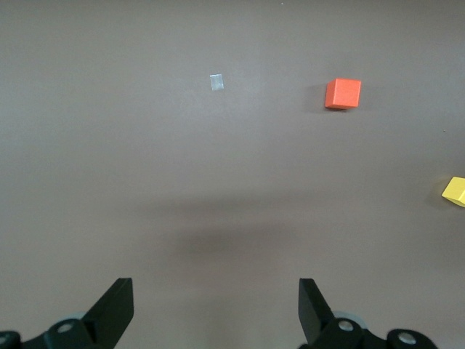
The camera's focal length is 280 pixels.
[request] How wide is the orange block seen at (343, 91) where the fingers would close on it (m)? Leave out the unit.
[reply] 0.061
[request] The orange block seen at (343, 91) — depth (m)? Leave out the unit.
[reply] 0.530
